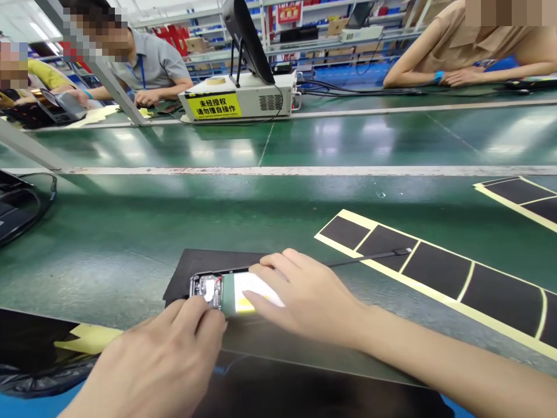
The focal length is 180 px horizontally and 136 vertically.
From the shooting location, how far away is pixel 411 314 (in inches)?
9.10

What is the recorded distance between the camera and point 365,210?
355 millimetres

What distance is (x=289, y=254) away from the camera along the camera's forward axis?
210 mm

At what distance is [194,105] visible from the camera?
68.9 centimetres

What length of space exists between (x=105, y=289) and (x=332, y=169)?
0.528 meters

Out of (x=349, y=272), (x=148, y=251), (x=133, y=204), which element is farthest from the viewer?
(x=133, y=204)

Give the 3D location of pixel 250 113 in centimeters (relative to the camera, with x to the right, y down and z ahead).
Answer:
(-11.1, -50.3, 70.6)

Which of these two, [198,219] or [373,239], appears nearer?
[373,239]

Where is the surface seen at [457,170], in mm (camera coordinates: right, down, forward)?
(387, -111, 440)

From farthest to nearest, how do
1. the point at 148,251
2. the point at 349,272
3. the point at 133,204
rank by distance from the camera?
the point at 133,204 → the point at 148,251 → the point at 349,272

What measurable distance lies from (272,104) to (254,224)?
65.7cm

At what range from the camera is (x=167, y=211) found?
1.193ft

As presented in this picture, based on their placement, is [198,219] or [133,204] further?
[133,204]

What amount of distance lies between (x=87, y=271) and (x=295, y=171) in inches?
19.12

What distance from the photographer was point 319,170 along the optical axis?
0.443m

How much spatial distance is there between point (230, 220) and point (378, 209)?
27.8 centimetres

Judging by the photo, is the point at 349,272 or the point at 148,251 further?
the point at 148,251

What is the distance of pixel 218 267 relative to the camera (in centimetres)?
27.5

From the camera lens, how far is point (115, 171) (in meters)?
0.497

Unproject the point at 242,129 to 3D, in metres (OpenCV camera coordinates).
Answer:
(-0.157, -0.452, 0.759)

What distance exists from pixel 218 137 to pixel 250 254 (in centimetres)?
78.1

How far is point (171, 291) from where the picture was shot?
0.808 feet

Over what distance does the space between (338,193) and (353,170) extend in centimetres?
11.0
